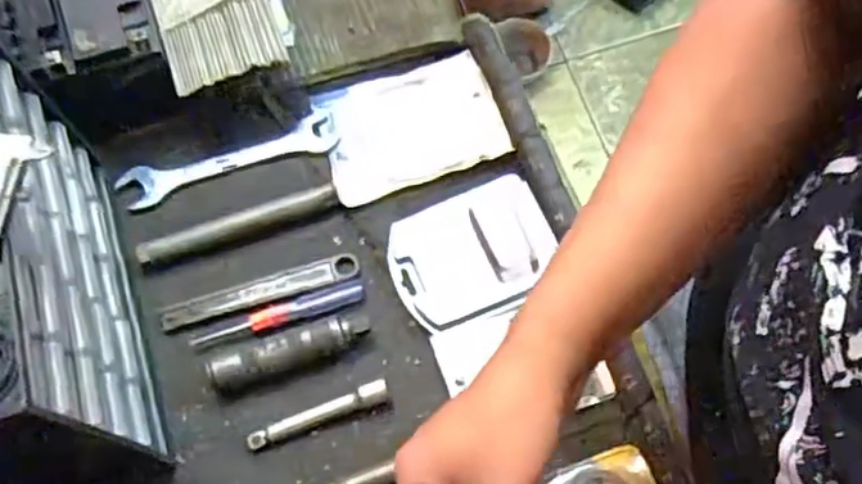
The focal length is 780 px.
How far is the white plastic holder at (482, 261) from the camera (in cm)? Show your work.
Edge pixels: (394, 288), (547, 220)
Actual size across the view ≈ 14.5 cm
Size in pixels = √((547 − 394)² + (288 − 220)²) = 167 px
Depth = focal length × actual size / size in pixels = 780 × 14.5 / 167 = 67.7 cm
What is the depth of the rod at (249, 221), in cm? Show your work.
Edge pixels: (137, 260), (337, 196)
Actual size across the view ≈ 18.6 cm
Size in pixels = √((337 − 137)² + (260 − 196)²) = 210 px
Depth = focal length × actual size / size in pixels = 780 × 18.6 / 210 = 69.1 cm
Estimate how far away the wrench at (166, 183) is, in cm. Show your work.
Edge pixels: (120, 195), (334, 127)
Actual size across the view ≈ 20.8 cm
Size in pixels = √((334 − 120)² + (195 − 127)²) = 225 px
Depth = focal length × actual size / size in pixels = 780 × 20.8 / 225 = 72.1 cm
